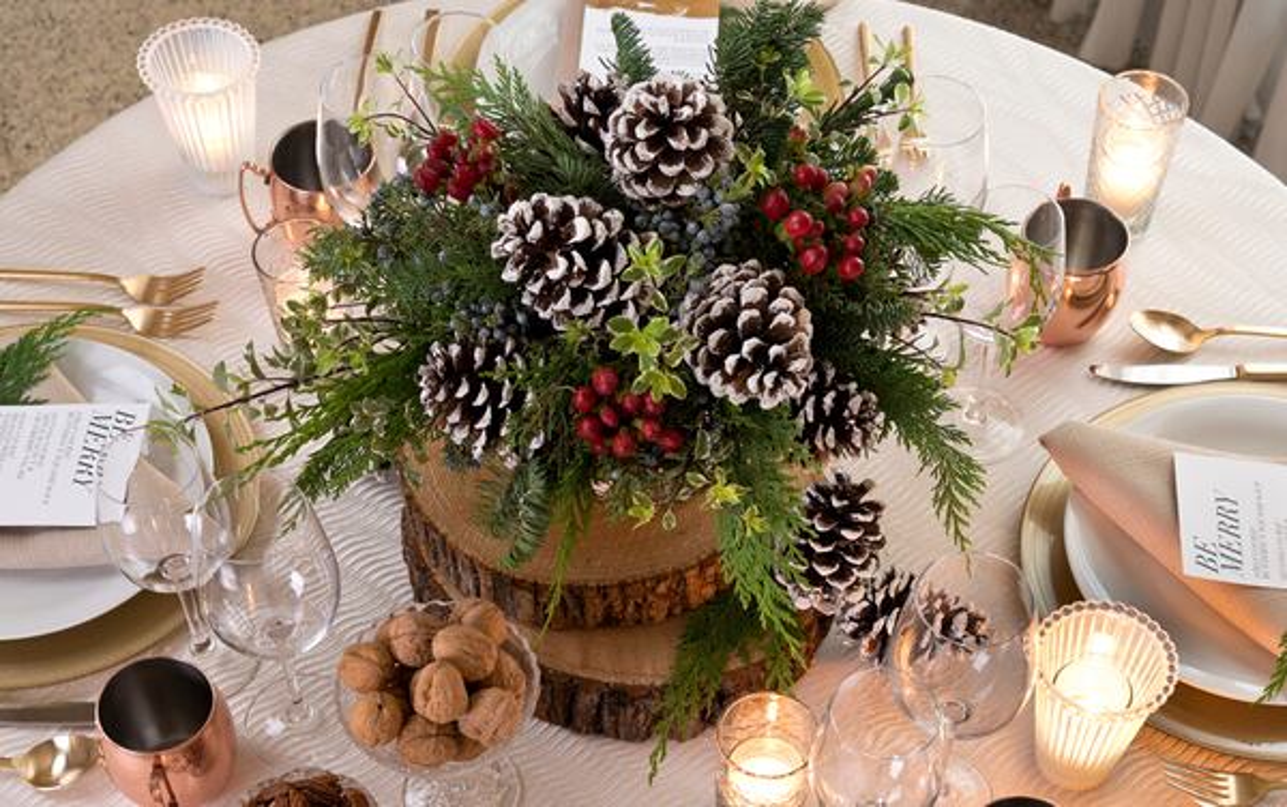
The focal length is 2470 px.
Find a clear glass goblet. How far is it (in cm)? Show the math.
Location: (279, 612)
Edge pixels: (275, 475), (294, 758)
Size in pixels = √((294 − 275)² + (758 − 475)²) = 284 px
Actual size ≈ 17.3 cm
Depth = focal length × actual size / size in pixels = 2470 × 17.3 / 284 = 150.5 cm
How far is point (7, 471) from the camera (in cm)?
160.0
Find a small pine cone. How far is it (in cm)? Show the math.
Location: (569, 258)
Edge pixels: (507, 211), (638, 316)
Size in pixels = √((638 − 507)² + (316 − 211)²) = 168 px
Actual size ≈ 9.2 cm
Depth = focal length × actual size / size in pixels = 2470 × 9.2 / 168 = 135.3 cm
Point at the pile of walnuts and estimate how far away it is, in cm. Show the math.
Location: (436, 685)
Edge pixels: (354, 702), (522, 670)
Size in pixels = √((522 − 354)² + (702 − 670)²) = 171 px
Actual size ≈ 9.8 cm
Depth = focal length × actual size / size in pixels = 2470 × 9.8 / 171 = 141.6 cm
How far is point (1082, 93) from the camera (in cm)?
191.1
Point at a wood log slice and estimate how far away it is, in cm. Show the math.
Location: (623, 672)
Edge pixels: (417, 595), (811, 655)
Size in pixels = √((811 − 417)² + (655 − 595)²) = 399 px
Actual size ≈ 24.9 cm
Depth = focal length × actual size / size in pixels = 2470 × 24.9 / 399 = 154.1 cm
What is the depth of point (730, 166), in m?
1.417
